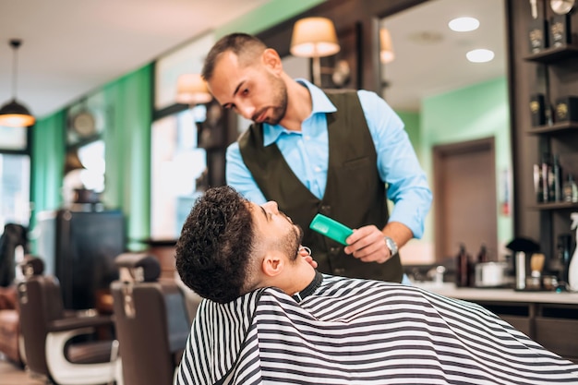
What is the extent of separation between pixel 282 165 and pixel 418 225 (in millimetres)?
451

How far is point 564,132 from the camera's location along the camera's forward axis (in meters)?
3.24

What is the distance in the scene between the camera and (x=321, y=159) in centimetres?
226

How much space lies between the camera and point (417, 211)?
2.10 meters

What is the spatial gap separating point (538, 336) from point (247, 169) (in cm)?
123

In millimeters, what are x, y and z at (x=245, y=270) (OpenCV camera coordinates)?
(-90, 159, 1546)

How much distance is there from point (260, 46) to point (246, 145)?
0.33 metres

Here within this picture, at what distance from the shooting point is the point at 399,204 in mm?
2129

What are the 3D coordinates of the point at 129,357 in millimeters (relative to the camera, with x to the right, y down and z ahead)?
(-700, 726, 3307)

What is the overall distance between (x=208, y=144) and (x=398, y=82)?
2.43m

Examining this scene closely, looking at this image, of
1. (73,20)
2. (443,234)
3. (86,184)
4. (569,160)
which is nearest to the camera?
(569,160)

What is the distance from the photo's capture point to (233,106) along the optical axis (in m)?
2.22

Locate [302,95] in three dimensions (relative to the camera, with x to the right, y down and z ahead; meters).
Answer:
(0.04, -0.29, 2.29)

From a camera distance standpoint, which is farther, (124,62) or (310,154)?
(124,62)

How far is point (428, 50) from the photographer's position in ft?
13.3

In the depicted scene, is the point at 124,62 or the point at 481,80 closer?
the point at 481,80

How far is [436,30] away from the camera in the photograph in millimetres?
3994

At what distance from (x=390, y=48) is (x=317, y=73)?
639mm

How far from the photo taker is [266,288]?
4.86 feet

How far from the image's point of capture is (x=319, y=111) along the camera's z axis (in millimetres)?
2256

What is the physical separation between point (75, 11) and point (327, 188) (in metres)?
4.51

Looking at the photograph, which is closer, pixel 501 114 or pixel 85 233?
pixel 501 114

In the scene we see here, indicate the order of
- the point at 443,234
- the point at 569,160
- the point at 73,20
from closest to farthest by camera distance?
the point at 569,160 < the point at 443,234 < the point at 73,20
